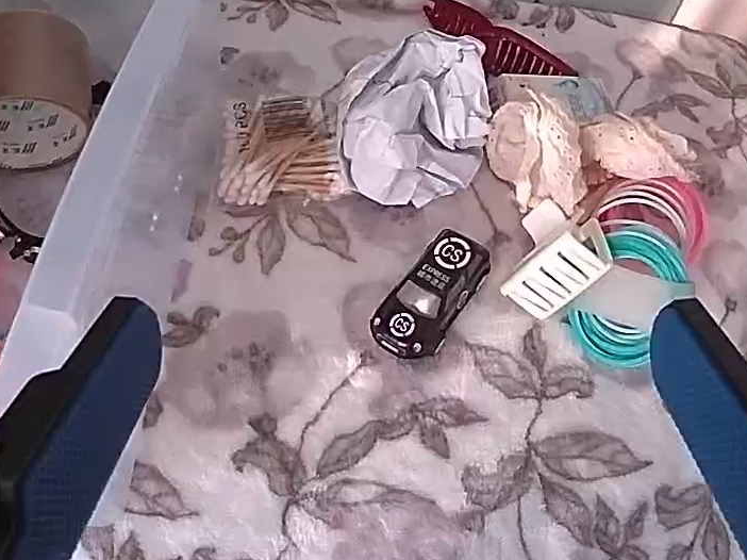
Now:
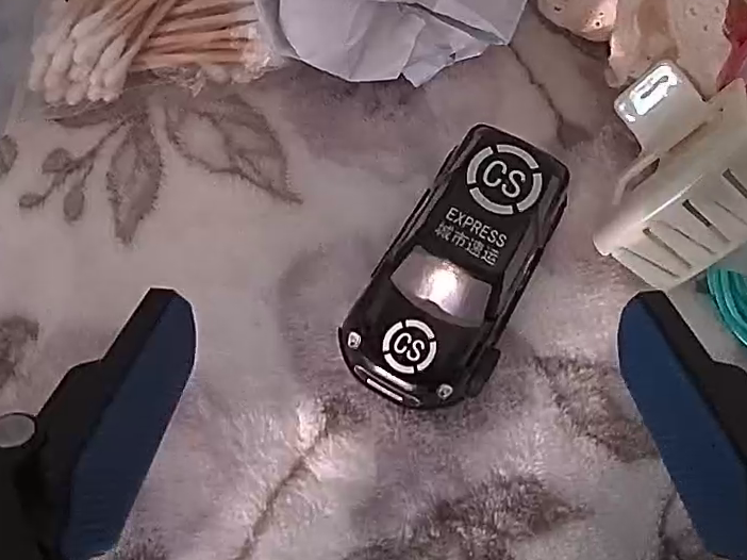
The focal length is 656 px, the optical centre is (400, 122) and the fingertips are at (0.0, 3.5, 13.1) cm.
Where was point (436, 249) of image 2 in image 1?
[415, 281]
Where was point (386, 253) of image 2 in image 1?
[395, 286]
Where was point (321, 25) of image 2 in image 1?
[371, 177]
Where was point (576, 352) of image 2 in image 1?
[487, 342]
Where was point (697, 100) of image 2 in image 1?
[562, 220]
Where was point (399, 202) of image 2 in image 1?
[404, 264]
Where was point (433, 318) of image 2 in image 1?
[413, 312]
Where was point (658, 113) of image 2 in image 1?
[542, 226]
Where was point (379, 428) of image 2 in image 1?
[385, 366]
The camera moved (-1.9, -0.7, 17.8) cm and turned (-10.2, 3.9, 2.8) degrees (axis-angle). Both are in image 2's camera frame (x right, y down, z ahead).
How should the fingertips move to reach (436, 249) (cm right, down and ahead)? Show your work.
Match in image 1: (415, 281)
Lens distortion: small
With the camera's turn undone = (415, 281) rotated by (10.2, -3.9, -2.8) degrees = (375, 161)
Disparity in y = 161 - 249 = -88 px
Pixels from centre = 161 - 122 = 39 px
Depth = (focal length * move down - pixels from centre * move ahead) / disparity = (656 * (-0.7) - 39 * 17.8) / (-88) = (-459.2 - 694.2) / (-88) = -1153.4 / (-88) = 13.1 cm
Right of the camera = (x - centre x) * depth / focal length = (436 - 400) * 13.1 / 656 = 0.7 cm
Down from the camera = (y - centre y) * depth / focal length = (249 - 122) * 13.1 / 656 = 2.5 cm
Offset = (right, down, depth) - fingertips = (0.7, 2.5, 13.1) - (0.0, 3.5, 13.1) = (0.7, -1.0, 0.0) cm
Between the fingers? yes
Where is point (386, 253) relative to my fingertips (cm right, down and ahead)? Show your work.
Match in image 1: (395, 286)
Lens distortion: small
With the camera's turn undone = (395, 286) rotated by (10.2, -3.9, -2.8) degrees = (356, 167)
Disparity in y = 167 - 253 = -86 px
Pixels from centre = 167 - 122 = 45 px
Depth = (focal length * move down - pixels from centre * move ahead) / disparity = (656 * (-0.7) - 45 * 17.8) / (-86) = (-459.2 - 801) / (-86) = -1260.2 / (-86) = 14.7 cm
Right of the camera = (x - centre x) * depth / focal length = (386 - 400) * 14.7 / 656 = -0.3 cm
Down from the camera = (y - centre y) * depth / focal length = (253 - 122) * 14.7 / 656 = 2.9 cm
Offset = (right, down, depth) - fingertips = (-0.3, 2.9, 14.7) - (0.0, 3.5, 13.1) = (-0.3, -0.6, 1.6) cm
Between the fingers? no
